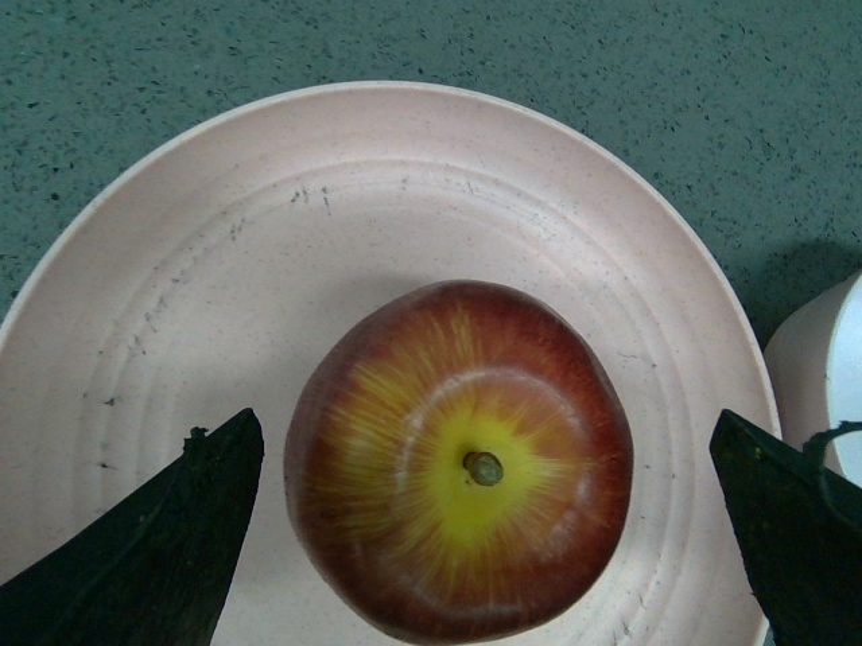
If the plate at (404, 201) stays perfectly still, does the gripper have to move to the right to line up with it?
no

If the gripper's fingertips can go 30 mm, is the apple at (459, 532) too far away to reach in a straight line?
no

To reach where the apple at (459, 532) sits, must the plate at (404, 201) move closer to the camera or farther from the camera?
closer

